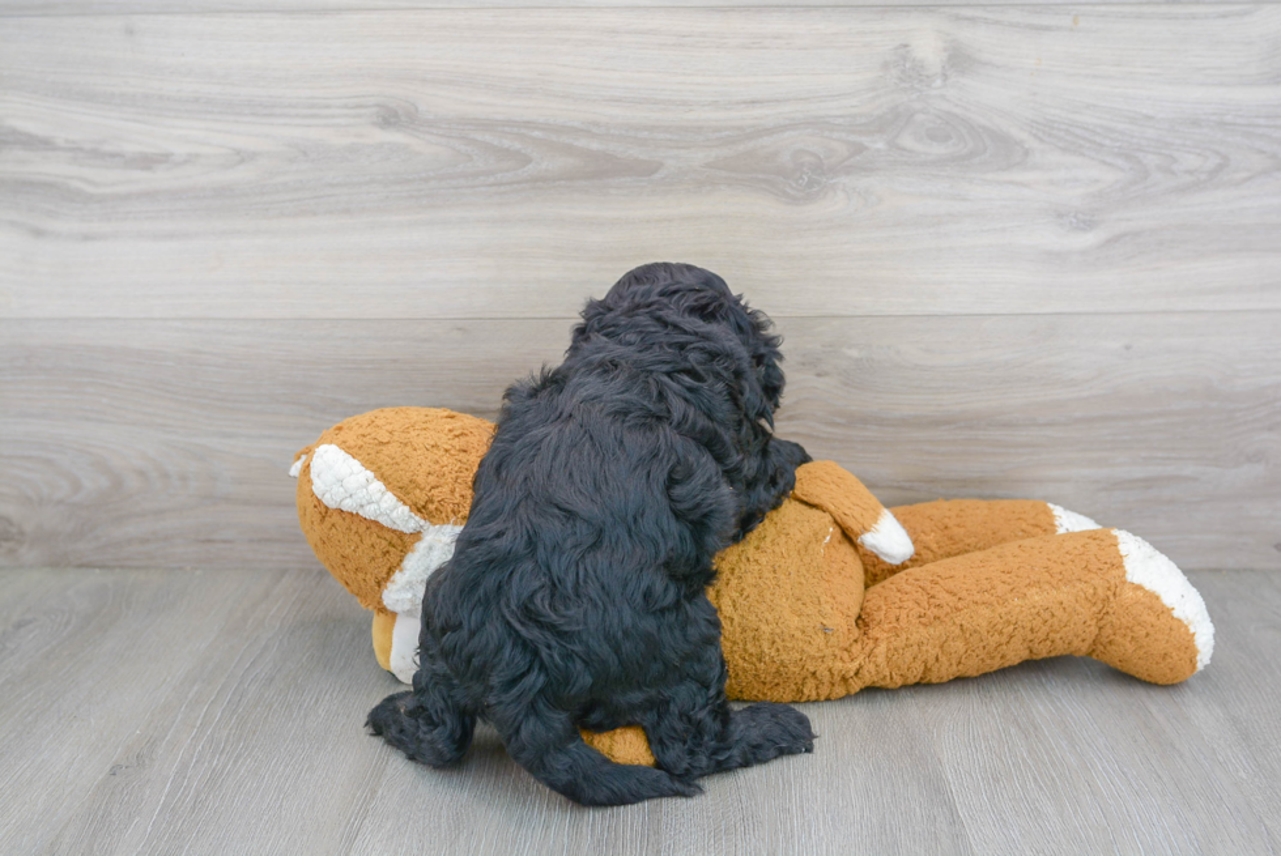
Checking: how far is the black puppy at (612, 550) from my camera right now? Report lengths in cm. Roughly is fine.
73 cm
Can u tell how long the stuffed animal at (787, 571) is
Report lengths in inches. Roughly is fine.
21 in
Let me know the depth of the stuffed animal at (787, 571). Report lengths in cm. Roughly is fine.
84 cm
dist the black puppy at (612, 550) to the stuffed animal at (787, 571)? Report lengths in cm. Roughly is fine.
15 cm
